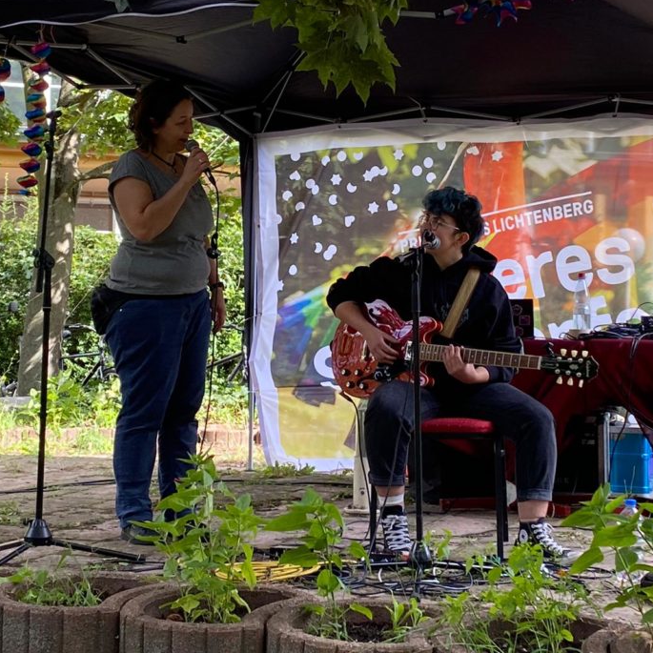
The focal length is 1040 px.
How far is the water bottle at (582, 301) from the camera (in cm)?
667.6
